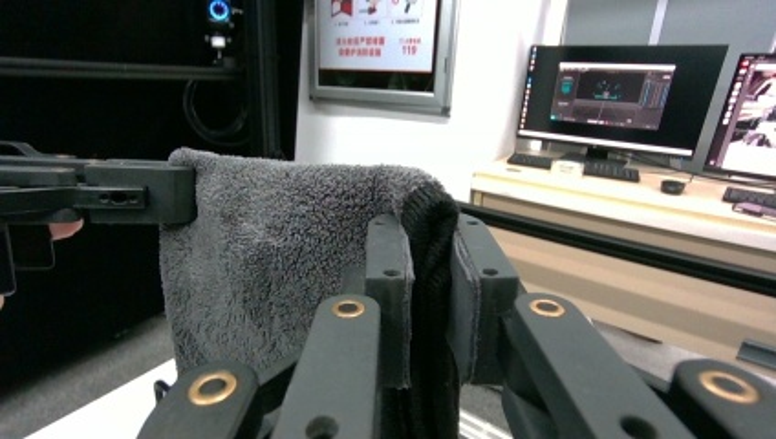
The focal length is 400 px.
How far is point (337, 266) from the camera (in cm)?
12.1
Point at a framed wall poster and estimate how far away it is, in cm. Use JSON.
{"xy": [383, 41], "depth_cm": 139.4}
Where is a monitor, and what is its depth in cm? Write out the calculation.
Pixel: (612, 96)
Opposite edges: (622, 46), (622, 149)
Size in pixels = 149 - 46 = 103 px
True size ~ 35.4 cm
Distance = focal length * true size / size in pixels = 400 * 35.4 / 103 = 137.5 cm
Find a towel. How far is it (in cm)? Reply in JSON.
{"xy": [257, 260], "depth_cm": 14.5}
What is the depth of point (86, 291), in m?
1.30
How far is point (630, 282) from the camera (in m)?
1.19
